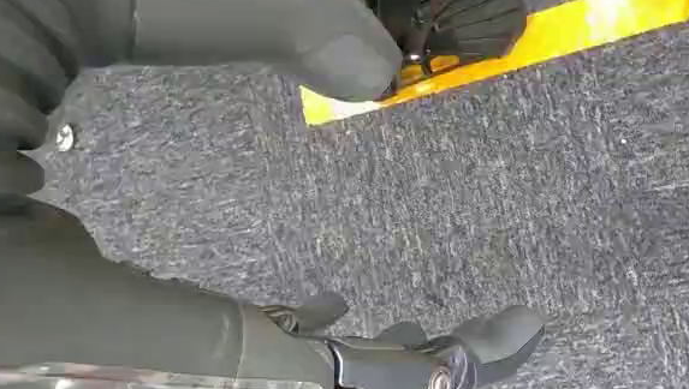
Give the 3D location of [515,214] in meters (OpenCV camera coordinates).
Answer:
(0.210, 0.024, 0.619)

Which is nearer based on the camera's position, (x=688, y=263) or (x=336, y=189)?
(x=688, y=263)

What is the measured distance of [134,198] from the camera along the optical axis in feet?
3.023

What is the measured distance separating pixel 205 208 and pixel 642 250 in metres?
0.629

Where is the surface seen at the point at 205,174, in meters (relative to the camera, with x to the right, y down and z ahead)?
(-0.216, -0.031, 0.849)

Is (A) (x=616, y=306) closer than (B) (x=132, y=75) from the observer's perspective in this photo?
Yes

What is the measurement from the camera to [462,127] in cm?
65.1

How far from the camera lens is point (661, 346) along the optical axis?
0.547 metres

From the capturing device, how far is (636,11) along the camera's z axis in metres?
0.559

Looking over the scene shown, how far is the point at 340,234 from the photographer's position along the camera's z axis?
2.407ft

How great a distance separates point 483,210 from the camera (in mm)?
637

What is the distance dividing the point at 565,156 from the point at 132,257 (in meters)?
0.719

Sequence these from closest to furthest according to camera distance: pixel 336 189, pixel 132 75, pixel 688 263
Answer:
1. pixel 688 263
2. pixel 336 189
3. pixel 132 75

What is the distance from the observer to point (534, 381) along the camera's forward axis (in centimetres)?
60.8

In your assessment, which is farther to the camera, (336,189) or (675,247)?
(336,189)

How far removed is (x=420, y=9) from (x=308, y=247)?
1.239 ft

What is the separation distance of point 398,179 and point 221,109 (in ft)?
1.042

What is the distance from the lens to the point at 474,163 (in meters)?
0.643

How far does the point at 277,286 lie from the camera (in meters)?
0.784

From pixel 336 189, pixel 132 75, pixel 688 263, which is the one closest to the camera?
pixel 688 263

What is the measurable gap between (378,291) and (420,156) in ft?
0.626

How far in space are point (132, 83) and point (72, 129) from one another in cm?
16.1

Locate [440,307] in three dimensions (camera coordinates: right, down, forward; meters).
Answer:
(0.125, 0.147, 0.664)
